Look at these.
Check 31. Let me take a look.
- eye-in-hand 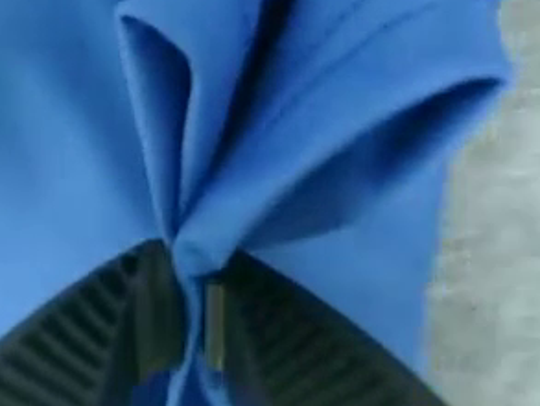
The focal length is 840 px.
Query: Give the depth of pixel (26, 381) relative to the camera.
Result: 10.0 cm
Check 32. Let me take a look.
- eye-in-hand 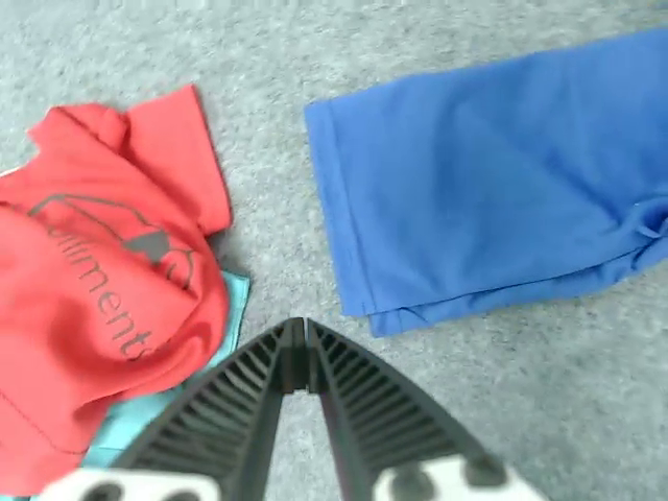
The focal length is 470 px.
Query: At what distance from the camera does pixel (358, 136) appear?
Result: 26.9 cm
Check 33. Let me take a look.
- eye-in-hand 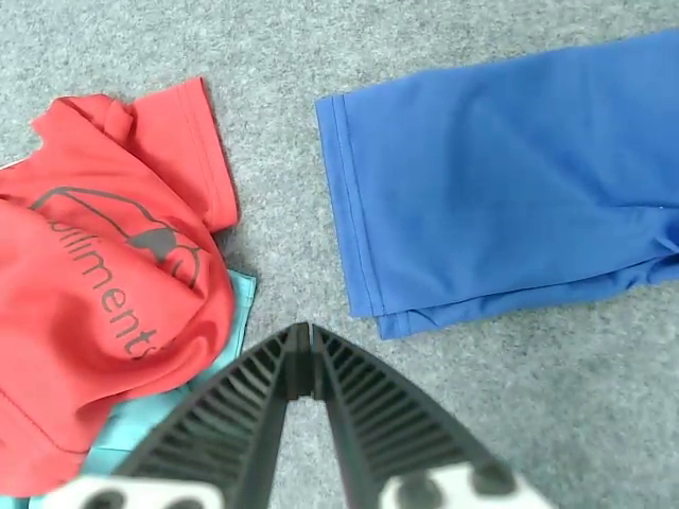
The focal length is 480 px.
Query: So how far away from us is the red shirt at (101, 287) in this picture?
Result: 22.7 cm
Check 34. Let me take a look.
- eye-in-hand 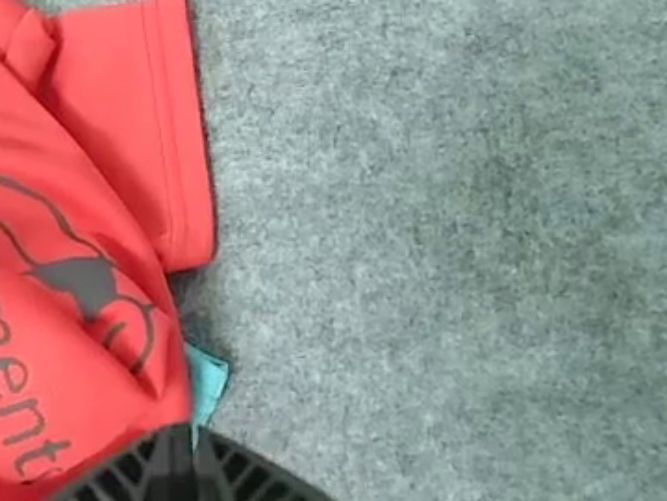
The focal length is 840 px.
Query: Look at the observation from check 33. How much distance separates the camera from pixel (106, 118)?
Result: 28.6 cm
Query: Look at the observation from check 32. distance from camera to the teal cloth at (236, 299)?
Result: 27.0 cm
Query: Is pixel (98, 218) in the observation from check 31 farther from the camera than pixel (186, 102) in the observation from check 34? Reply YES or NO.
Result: NO
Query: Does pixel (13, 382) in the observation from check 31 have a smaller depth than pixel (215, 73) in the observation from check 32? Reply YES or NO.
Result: YES
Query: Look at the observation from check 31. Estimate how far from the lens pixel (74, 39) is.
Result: 16.5 cm
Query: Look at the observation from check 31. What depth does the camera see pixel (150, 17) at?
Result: 12.0 cm
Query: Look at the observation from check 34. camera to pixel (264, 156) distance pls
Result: 27.8 cm
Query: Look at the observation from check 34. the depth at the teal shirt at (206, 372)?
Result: 26.5 cm
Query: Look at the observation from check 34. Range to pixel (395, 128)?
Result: 28.0 cm
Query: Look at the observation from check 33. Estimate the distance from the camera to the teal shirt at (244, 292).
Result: 26.9 cm
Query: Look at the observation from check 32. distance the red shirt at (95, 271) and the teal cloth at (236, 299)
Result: 7.4 cm
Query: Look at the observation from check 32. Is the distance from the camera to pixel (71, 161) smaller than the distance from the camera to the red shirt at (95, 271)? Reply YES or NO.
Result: NO
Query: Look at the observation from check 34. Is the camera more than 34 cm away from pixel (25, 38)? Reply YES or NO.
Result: NO
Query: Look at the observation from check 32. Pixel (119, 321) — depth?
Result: 22.7 cm
